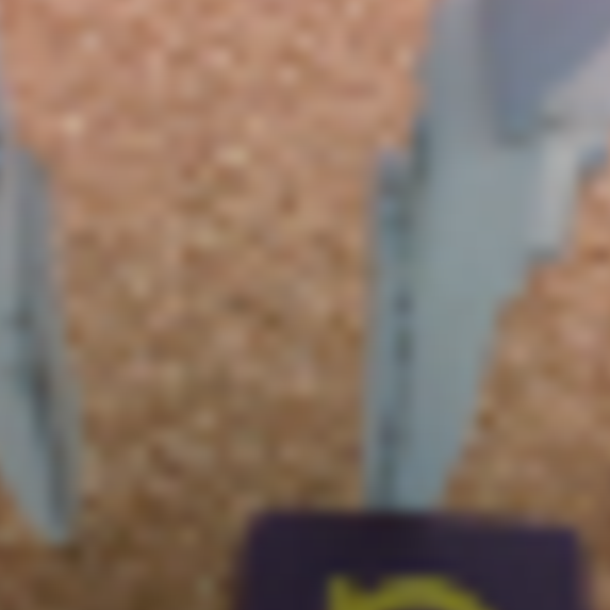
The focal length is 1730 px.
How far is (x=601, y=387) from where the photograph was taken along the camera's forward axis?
0.23 meters

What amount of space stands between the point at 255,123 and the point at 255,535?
9.5cm

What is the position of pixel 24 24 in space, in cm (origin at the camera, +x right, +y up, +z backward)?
(-4.2, 4.2, -26.5)

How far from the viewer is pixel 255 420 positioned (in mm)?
225

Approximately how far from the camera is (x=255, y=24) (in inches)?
10.64

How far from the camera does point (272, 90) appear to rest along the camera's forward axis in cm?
26.2

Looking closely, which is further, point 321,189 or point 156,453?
point 321,189

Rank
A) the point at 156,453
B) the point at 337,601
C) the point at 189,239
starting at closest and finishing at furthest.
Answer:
the point at 337,601
the point at 156,453
the point at 189,239

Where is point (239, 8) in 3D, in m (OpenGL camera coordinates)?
(-0.010, 0.046, -0.272)

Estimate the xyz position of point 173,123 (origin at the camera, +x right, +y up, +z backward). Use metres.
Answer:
(-0.019, 0.026, -0.256)

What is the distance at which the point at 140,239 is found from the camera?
0.24m

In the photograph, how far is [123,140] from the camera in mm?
253

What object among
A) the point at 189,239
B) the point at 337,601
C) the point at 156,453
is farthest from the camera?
the point at 189,239

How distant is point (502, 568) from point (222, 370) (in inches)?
2.46

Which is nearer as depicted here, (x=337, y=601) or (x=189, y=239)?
(x=337, y=601)

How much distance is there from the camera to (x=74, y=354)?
0.23 meters

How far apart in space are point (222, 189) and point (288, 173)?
0.01 metres

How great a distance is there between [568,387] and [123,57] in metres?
0.08

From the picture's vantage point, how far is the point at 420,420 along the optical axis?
0.542ft

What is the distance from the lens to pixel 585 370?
23.6 centimetres

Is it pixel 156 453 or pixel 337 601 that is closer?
pixel 337 601

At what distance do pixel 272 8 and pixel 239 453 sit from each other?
83mm
